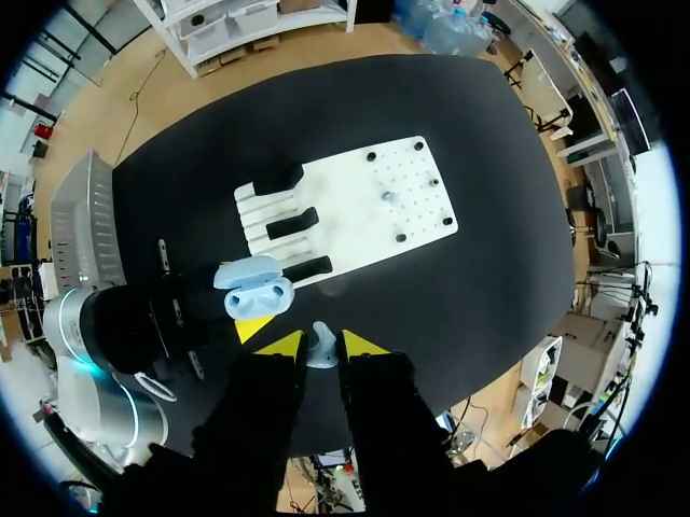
I'm checking: the earbud seen at 321,347 further than 60 mm from the camera? -> yes
I'm checking: the spot at 188,95 further than 460 mm from the camera? -> yes
I'm checking: the spot at 231,251 further than 200 mm from the camera? -> yes
I'm checking: the spot at 170,225 further than 200 mm from the camera? -> yes
I'm checking: the spot at 308,166 further than 210 mm from the camera? -> yes
